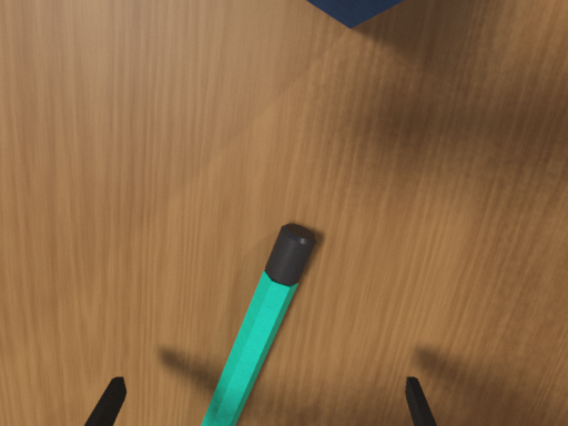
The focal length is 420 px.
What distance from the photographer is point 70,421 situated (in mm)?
143

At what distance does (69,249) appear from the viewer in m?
0.12

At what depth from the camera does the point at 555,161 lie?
108mm

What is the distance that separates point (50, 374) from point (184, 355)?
4.6 centimetres

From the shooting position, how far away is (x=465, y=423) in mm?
139

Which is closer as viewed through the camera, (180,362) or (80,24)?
(80,24)

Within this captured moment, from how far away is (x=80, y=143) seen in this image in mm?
109

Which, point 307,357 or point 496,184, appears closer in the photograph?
point 496,184

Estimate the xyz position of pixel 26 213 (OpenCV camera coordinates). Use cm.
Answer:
(-7.2, 0.0, 11.7)

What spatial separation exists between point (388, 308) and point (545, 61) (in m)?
0.08

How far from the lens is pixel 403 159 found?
0.11 metres

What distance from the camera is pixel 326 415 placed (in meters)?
0.14

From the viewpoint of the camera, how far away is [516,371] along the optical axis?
13.2 cm

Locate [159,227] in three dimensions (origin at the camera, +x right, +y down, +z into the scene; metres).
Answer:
(-0.035, 0.004, 0.117)

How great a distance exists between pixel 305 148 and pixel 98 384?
0.340 ft

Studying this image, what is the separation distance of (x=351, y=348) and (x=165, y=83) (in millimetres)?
94

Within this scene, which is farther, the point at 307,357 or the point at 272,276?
the point at 307,357
